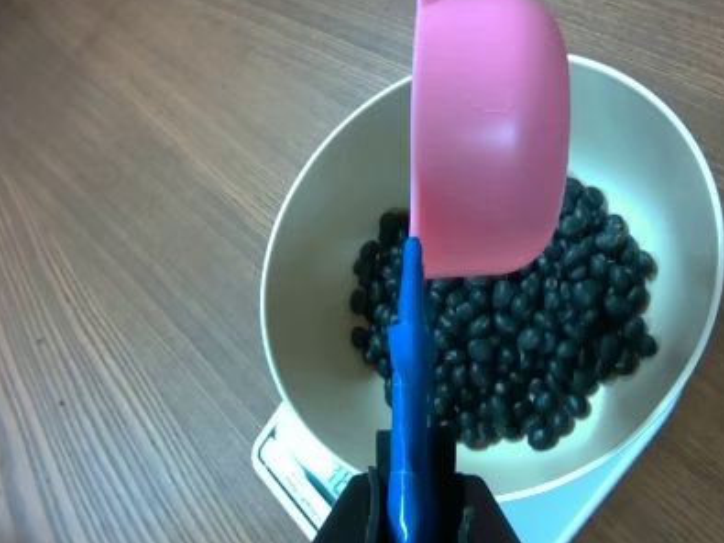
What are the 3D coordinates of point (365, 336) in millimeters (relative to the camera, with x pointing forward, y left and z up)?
(268, -2, -29)

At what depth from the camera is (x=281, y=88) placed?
438mm

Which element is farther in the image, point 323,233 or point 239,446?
point 239,446

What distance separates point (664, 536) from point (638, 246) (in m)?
0.121

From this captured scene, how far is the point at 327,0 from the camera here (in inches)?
17.65

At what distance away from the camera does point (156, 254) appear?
0.442m

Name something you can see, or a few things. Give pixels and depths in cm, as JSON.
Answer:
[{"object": "bowl", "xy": [299, 272], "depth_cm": 25.6}, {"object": "beads", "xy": [554, 354], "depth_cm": 23.2}, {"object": "pink scoop", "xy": [481, 123], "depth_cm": 13.2}]

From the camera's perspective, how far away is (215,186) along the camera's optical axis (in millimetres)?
436

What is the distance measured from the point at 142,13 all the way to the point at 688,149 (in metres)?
0.528

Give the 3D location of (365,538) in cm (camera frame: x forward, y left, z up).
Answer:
(7.1, -0.1, -3.2)

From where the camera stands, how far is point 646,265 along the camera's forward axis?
228mm

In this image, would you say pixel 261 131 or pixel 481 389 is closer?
pixel 481 389

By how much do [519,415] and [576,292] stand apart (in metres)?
0.054

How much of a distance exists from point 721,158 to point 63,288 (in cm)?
45.8

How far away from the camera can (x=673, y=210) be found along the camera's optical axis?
20.6 cm

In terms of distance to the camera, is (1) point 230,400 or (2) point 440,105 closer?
(2) point 440,105

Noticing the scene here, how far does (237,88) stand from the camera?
46.2 cm

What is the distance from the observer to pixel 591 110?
217 mm
